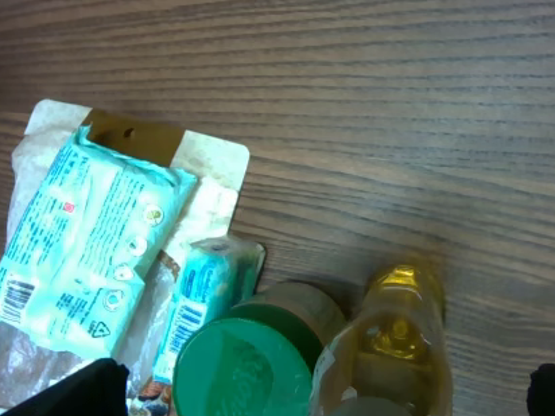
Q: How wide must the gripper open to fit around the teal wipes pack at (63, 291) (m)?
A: 0.073m.
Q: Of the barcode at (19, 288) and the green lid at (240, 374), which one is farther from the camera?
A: The barcode.
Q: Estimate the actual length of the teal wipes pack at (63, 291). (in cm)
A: 12.0cm.
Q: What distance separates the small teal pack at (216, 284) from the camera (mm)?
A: 218mm.
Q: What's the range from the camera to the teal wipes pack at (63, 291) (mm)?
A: 243mm.
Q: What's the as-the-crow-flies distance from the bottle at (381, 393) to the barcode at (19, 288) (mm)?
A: 226mm.
